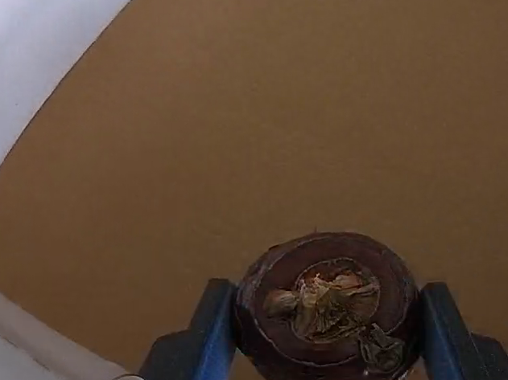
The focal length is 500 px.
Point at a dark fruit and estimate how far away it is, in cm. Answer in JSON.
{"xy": [324, 310], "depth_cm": 10.5}
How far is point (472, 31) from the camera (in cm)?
29.6
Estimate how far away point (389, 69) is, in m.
0.270
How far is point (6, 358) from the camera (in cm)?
11.0
